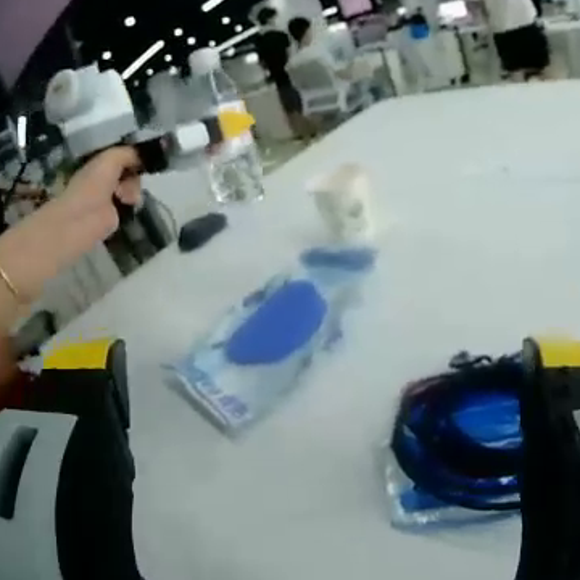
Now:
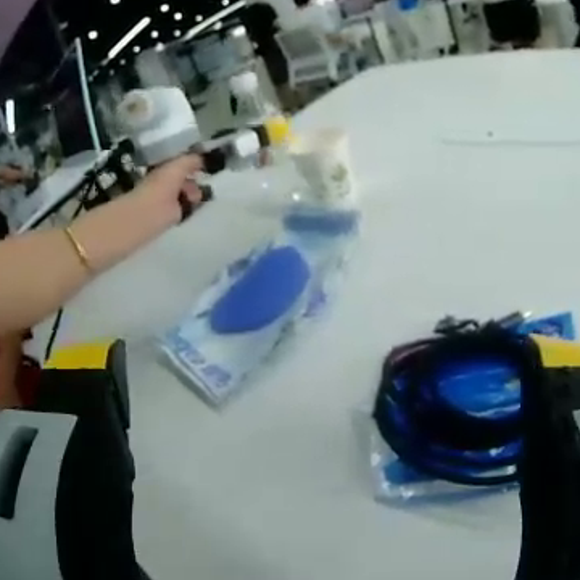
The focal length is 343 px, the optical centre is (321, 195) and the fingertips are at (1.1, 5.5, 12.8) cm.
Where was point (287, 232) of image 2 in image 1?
[304, 267]
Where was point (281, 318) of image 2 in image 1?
[297, 351]
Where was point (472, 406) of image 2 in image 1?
[486, 437]
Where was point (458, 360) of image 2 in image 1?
[473, 393]
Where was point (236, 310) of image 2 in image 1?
[252, 342]
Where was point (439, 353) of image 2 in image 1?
[454, 387]
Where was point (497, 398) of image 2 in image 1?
[510, 429]
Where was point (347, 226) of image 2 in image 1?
[364, 262]
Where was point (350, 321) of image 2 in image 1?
[366, 355]
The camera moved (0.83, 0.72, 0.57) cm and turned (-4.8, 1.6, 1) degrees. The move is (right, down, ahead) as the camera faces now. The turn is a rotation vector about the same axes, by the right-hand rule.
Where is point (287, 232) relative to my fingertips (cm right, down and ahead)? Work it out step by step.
Same point in image 1: (304, 267)
Lens distortion: small
Corrected for the turn = (304, 267) rotated by (4.8, -1.6, -1) degrees = (296, 238)
Parallax in x = 296 - 287 = 9 px, too small to triangulate
Depth ≈ 37.3 cm
Right of the camera = (x - centre x) * depth / focal length = (287 - 321) * 37.3 / 343 = -3.7 cm
Down from the camera = (y - centre y) * depth / focal length = (232 - 195) * 37.3 / 343 = 4.0 cm
Offset = (right, down, depth) - fingertips = (-3.7, 4.0, 37.3) - (1.1, 5.5, 12.8) = (-4.8, -1.5, 24.5) cm
Between the fingers? no
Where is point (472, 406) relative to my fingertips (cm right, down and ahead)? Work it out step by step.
Same point in image 1: (486, 437)
Lens distortion: too large to triangulate
Depth ≈ 14.3 cm
Right of the camera ≈ 8.0 cm
Down from the camera ≈ 11.2 cm
Offset = (right, down, depth) - fingertips = (8.0, 11.2, 14.3) - (1.1, 5.5, 12.8) = (6.9, 5.7, 1.5) cm
Between the fingers? no
